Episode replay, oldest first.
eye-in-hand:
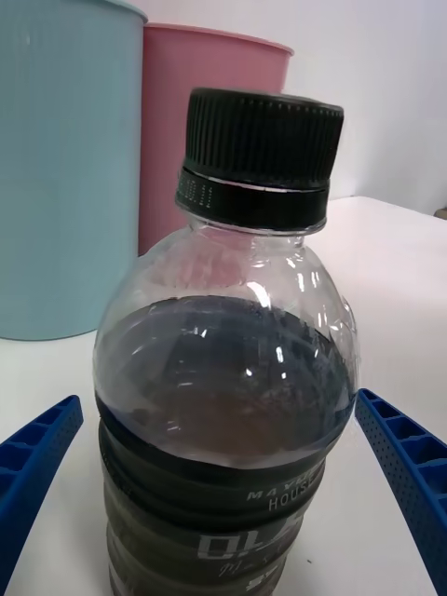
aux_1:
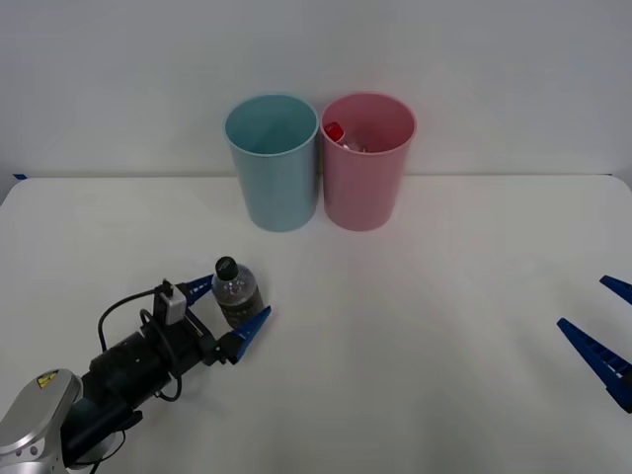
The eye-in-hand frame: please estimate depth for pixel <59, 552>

16.0 cm

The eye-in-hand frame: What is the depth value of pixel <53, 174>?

22.7 cm

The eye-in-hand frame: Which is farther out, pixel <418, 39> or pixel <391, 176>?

pixel <391, 176>

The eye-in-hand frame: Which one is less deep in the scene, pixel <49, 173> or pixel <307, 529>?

pixel <307, 529>

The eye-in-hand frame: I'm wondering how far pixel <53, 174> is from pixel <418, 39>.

85.1 cm

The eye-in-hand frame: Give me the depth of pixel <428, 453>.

11.5 cm

